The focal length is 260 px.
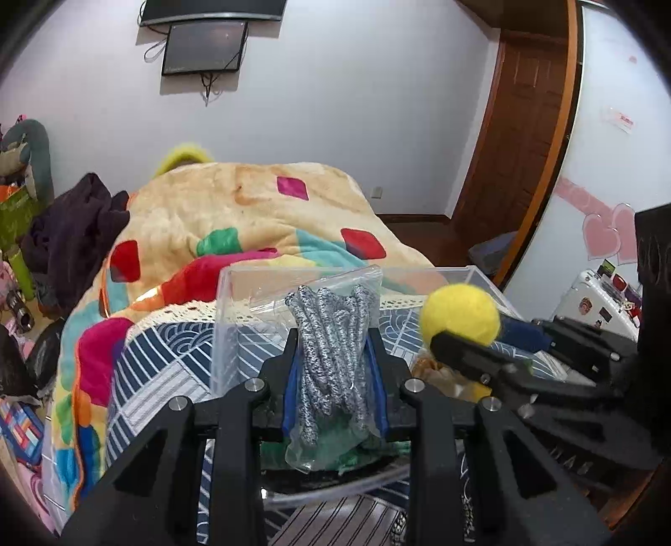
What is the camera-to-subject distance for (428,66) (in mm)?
1289

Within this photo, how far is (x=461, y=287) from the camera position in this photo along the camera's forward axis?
0.430 ft

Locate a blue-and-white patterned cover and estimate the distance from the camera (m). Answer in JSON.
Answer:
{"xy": [167, 357], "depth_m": 0.180}

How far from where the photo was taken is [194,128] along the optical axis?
103.6 centimetres

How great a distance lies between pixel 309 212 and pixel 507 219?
1.772 m

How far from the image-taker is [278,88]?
3.591ft

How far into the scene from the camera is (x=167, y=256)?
17.12 inches

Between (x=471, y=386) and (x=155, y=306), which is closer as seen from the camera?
(x=471, y=386)

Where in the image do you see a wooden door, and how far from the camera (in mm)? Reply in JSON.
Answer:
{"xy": [524, 139], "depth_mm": 1354}

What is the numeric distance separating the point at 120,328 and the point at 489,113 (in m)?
2.487

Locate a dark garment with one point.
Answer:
(75,234)

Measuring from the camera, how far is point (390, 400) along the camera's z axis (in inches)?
2.85

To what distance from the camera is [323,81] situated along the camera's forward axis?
1.157 m

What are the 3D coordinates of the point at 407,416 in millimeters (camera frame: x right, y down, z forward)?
(21, 44, 67)

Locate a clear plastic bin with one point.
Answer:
(260, 276)

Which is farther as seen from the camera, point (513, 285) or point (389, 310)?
point (513, 285)

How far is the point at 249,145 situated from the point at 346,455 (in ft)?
4.778

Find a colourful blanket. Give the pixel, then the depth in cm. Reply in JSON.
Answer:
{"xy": [251, 219], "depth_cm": 51.5}

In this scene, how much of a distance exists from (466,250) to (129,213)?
213.6cm

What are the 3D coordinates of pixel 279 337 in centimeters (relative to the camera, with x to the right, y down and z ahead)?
(-5.3, 6.1, 22.9)

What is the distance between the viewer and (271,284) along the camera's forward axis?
20.6cm

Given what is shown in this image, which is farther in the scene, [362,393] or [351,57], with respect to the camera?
[351,57]
